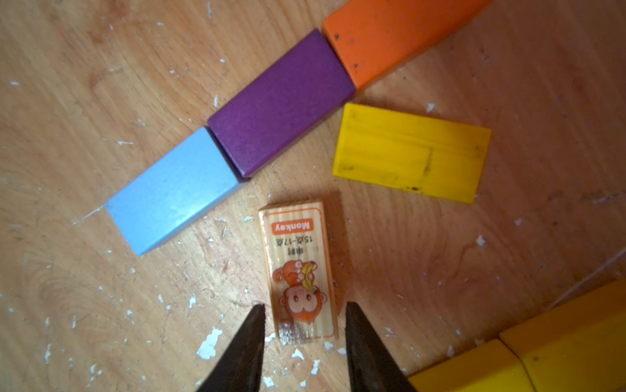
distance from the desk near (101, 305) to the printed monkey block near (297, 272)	12.0 cm
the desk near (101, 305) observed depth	12.6 cm
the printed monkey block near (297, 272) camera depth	9.8 cm
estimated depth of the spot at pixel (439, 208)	10.6 cm
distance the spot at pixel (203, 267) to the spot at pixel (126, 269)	4.5 cm
